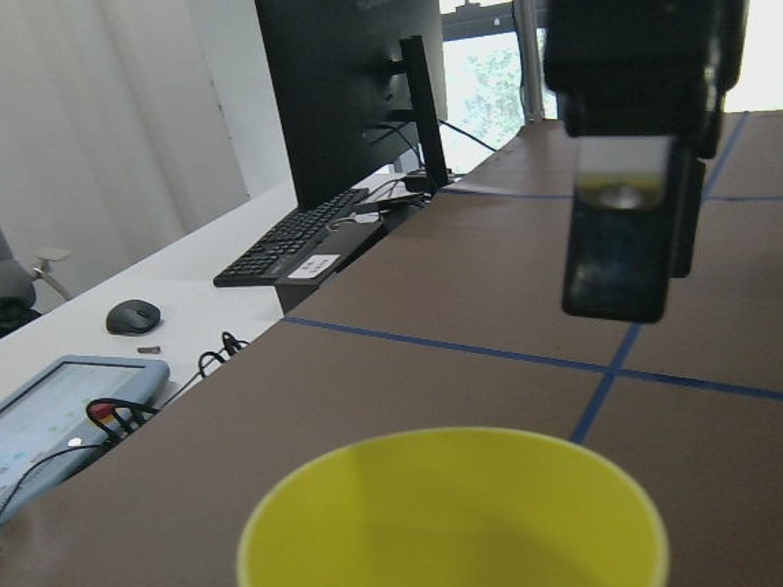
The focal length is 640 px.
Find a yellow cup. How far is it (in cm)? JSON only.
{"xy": [435, 541], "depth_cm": 14.1}
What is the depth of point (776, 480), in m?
0.425
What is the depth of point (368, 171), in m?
1.006
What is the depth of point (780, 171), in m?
0.864
